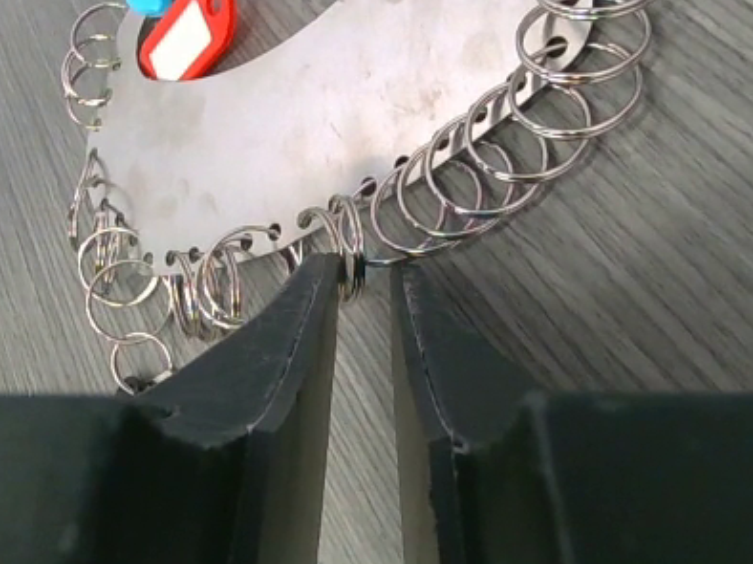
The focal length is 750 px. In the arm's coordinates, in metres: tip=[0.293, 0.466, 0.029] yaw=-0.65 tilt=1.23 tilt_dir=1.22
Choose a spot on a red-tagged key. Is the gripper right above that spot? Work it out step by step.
Red-tagged key: at (193, 33)
Where the gripper would land: (388, 285)
Error right in the picture ≈ -0.058 m
Error up in the picture ≈ 0.071 m
Picture right, in the arm's axes = (cos(yaw), sin(yaw)) = (cos(-0.65), sin(-0.65)) = (0.796, -0.605)
Picture up, in the arm's axes = (-sin(yaw), cos(yaw)) = (0.605, 0.796)
Move = error right × picture right + error up × picture up = -0.058 × (0.796, -0.605) + 0.071 × (0.605, 0.796) = (-0.003, 0.092) m
Target = tip + move = (0.293, 0.466) + (-0.003, 0.092) = (0.290, 0.558) m
Length of the move = √((-0.003)² + 0.092²) = 0.092 m
Lined up (within 0.02 m)? 0.092 ≥ 0.02, so no
